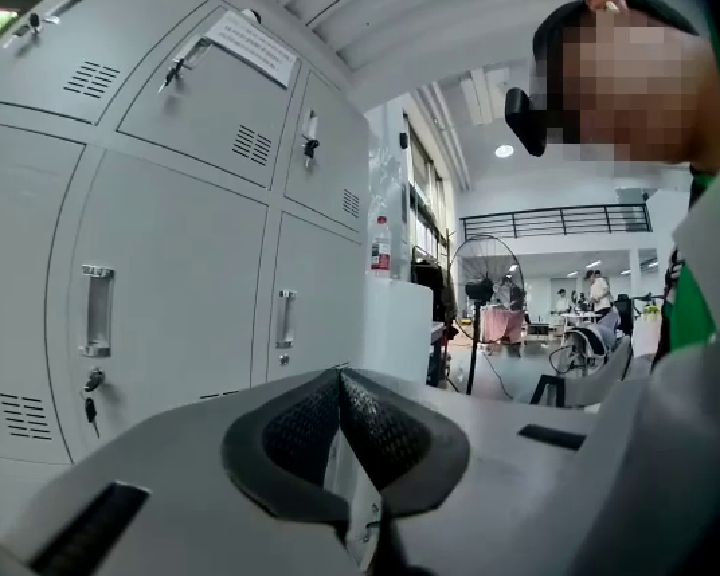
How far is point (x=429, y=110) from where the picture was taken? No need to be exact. Maybe 329cm.
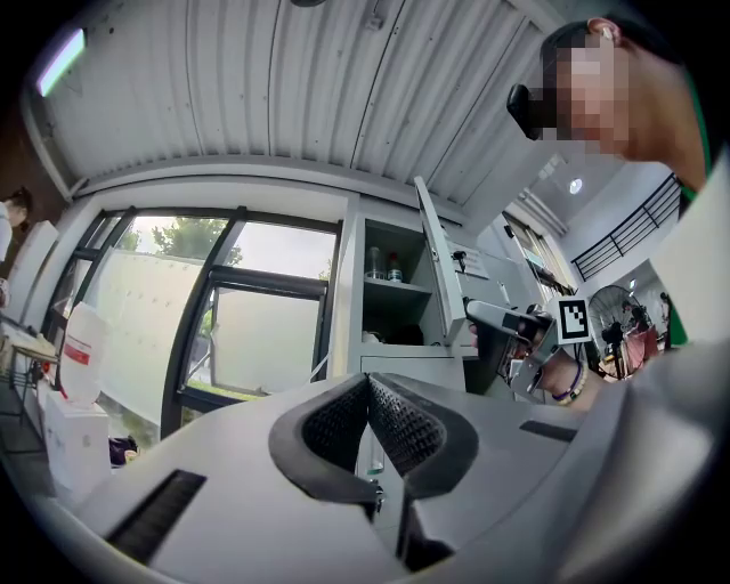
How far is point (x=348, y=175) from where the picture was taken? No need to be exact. Maybe 130cm.
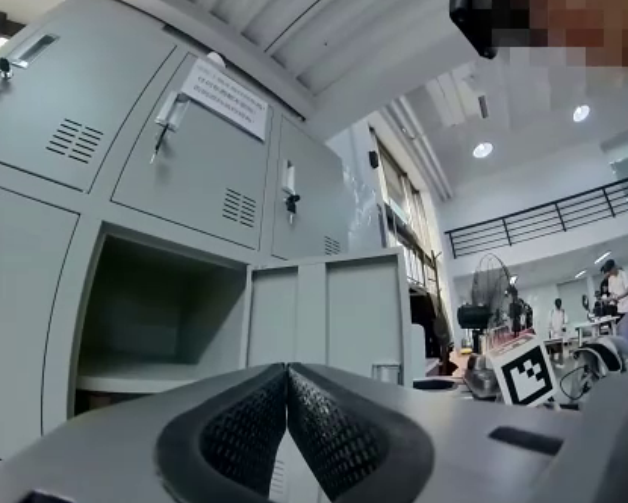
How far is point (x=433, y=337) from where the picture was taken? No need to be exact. Maybe 192cm.
